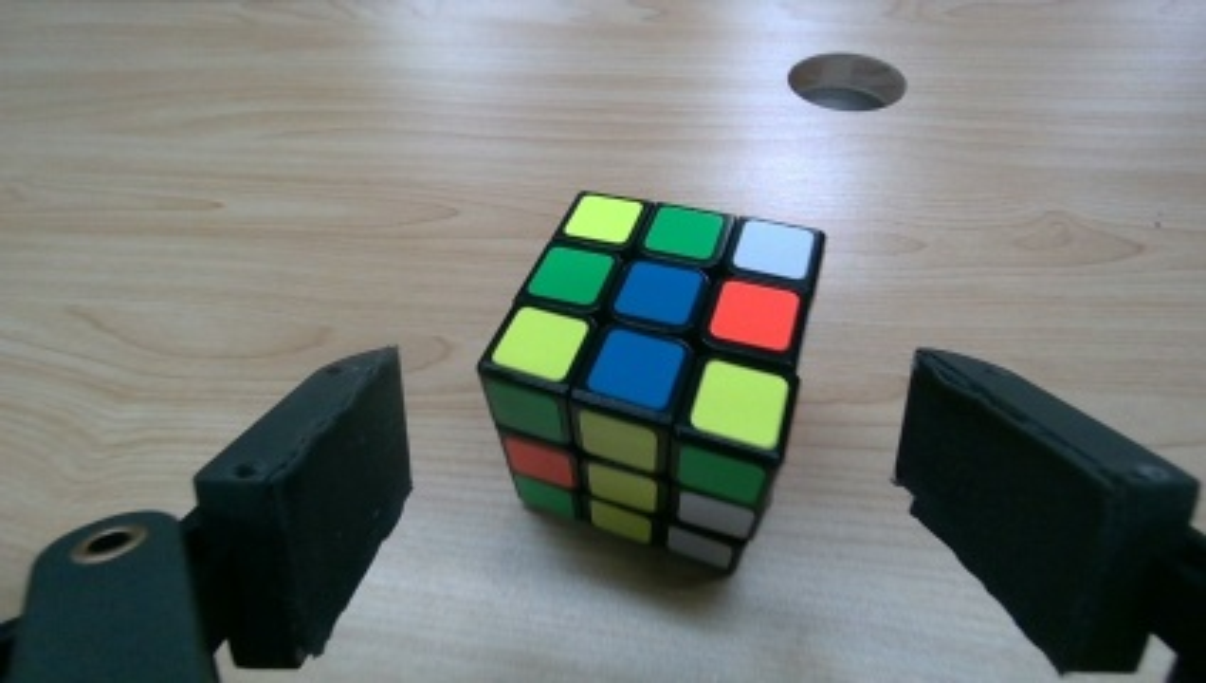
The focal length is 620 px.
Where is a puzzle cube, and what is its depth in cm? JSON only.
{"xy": [652, 382], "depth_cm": 11.1}
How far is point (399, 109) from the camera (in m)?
0.281
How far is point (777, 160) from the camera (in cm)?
23.9
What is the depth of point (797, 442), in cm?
16.3
